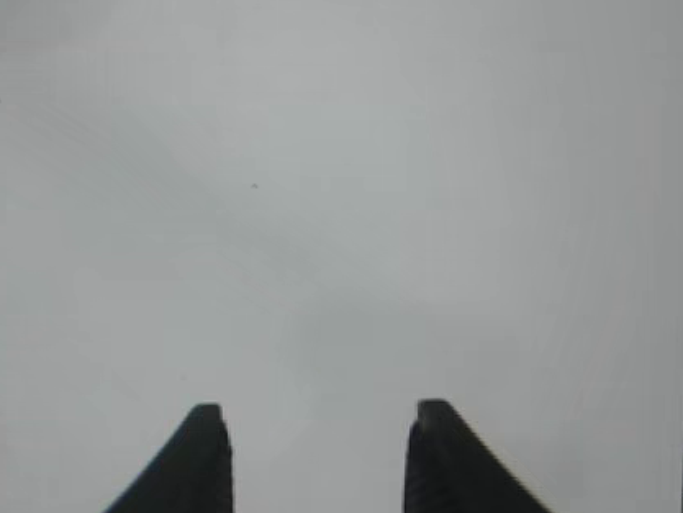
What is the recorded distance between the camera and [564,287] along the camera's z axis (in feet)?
1.277

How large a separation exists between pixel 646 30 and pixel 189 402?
10.85 inches

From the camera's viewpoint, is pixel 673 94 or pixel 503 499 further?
pixel 673 94

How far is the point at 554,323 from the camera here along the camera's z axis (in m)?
0.389

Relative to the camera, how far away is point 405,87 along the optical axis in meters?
0.352

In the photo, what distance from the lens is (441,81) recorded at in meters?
0.357

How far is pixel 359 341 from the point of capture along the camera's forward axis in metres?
0.354

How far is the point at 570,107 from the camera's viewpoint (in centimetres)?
38.2

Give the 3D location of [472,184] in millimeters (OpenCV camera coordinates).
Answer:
(60, -33, 367)

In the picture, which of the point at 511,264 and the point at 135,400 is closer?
the point at 135,400

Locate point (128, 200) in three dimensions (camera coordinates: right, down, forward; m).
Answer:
(-0.084, -0.022, 0.314)

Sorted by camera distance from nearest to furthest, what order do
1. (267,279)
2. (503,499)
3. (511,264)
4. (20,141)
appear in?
(503,499) → (20,141) → (267,279) → (511,264)

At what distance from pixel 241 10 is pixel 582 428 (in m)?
0.254

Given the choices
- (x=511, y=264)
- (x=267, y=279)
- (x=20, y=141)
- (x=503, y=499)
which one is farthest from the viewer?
(x=511, y=264)

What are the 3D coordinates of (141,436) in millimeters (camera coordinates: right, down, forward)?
(-81, 73, 323)

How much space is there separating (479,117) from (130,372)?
18.9cm

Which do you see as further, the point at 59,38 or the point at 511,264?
the point at 511,264

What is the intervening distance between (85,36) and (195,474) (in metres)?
0.251

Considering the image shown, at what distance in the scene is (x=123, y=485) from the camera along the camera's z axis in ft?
1.056

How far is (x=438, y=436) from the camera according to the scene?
103 millimetres

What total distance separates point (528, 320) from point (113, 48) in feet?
0.725

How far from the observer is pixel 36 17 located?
0.978 ft

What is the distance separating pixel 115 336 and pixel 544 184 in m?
0.206
